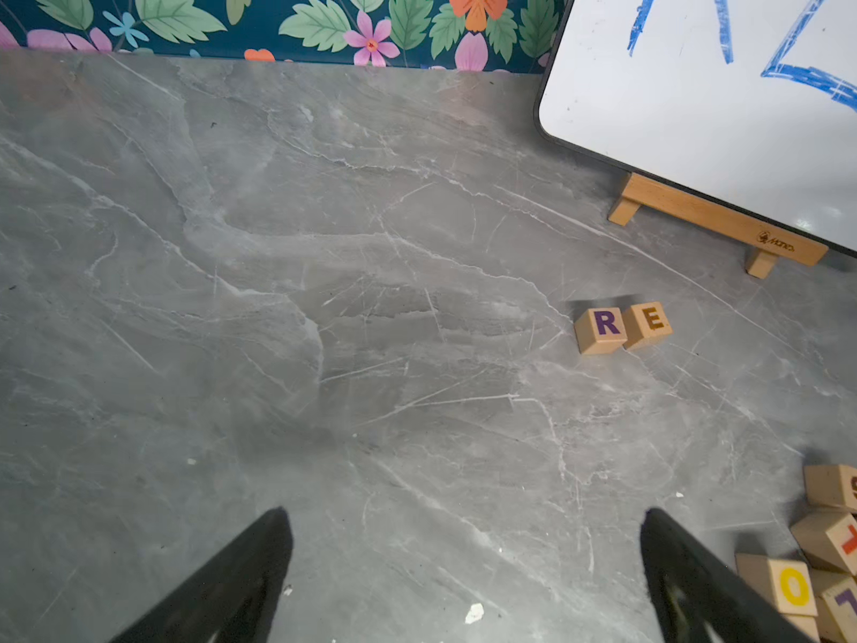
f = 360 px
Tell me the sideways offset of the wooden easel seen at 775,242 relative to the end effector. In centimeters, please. right by 28.8cm
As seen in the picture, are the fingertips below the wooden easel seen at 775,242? yes
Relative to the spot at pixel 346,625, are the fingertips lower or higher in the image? higher
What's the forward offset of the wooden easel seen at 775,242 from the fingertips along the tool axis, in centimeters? about 27.2cm
